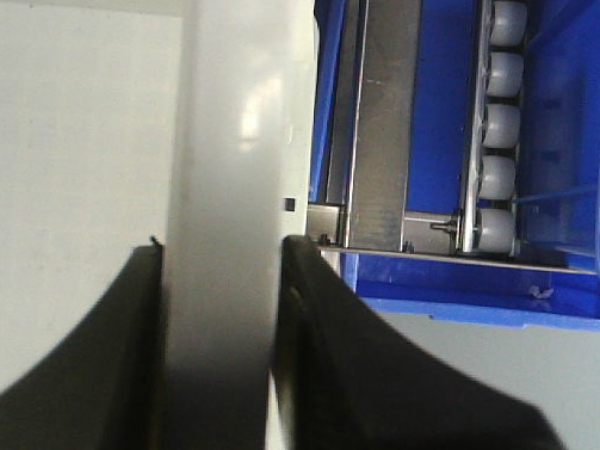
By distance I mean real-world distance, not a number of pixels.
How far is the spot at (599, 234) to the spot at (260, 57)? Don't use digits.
nineteen centimetres
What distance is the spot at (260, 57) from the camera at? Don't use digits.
nine centimetres
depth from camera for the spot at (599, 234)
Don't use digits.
twenty-three centimetres
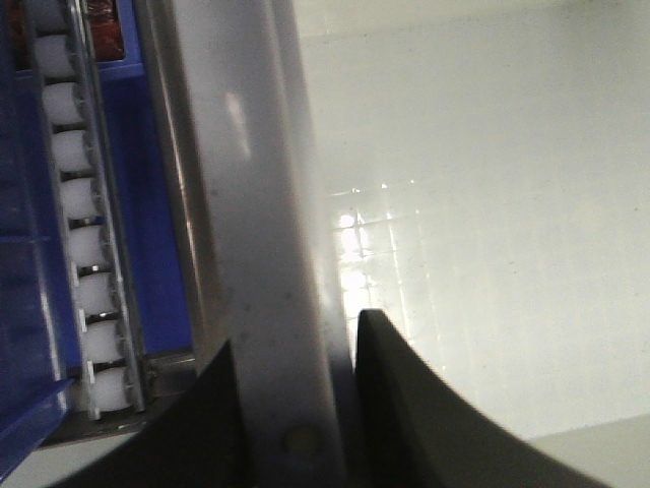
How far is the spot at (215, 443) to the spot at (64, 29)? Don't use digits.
thirty-nine centimetres
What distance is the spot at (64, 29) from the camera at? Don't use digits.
thirty-seven centimetres
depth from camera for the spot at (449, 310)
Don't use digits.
thirty centimetres
